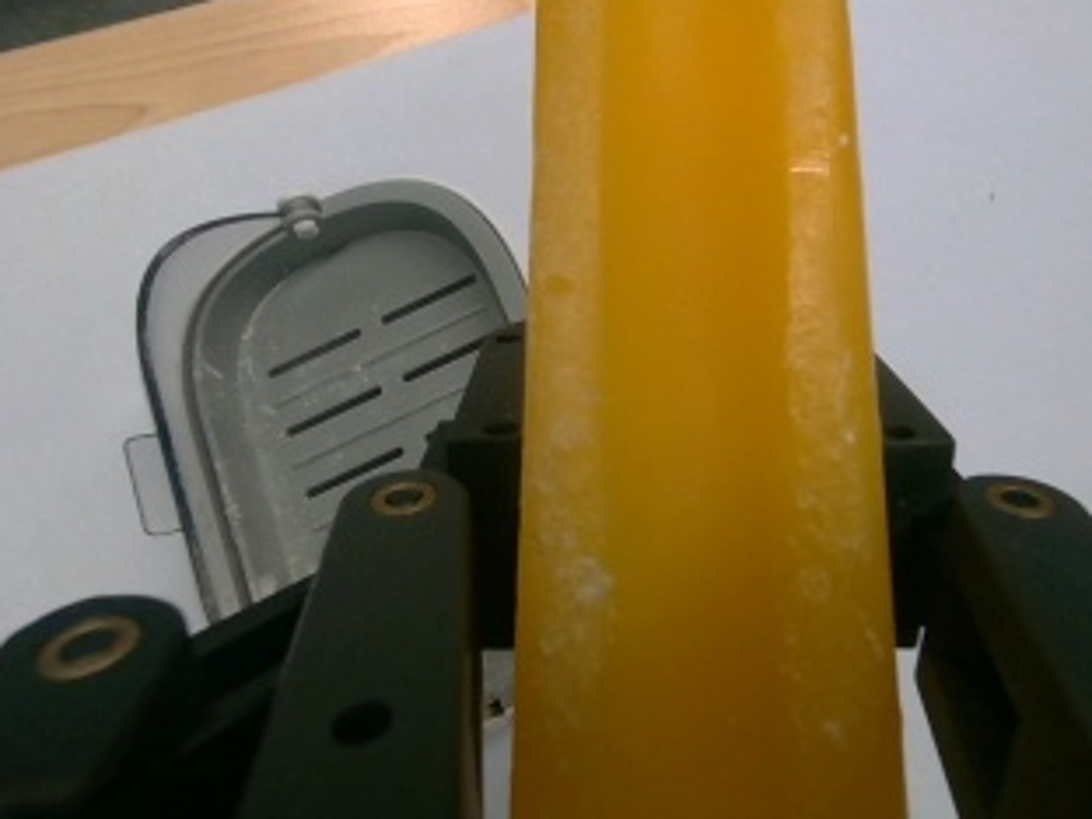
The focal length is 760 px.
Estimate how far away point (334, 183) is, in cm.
23.5
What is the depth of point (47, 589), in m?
0.188
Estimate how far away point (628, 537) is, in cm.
7.1
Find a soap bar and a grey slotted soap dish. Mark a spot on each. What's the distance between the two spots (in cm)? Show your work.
Soap bar: pixel (708, 680), depth ≈ 6.8 cm
Grey slotted soap dish: pixel (313, 334), depth ≈ 18.5 cm
Offset in the image plane ≈ 9.2 cm
Depth offset = 18.5 - 6.8 = 11.7 cm
Total distance = √(offset in the image plane² + depth offset²) = √(9.2² + 11.7²) = 14.9 cm
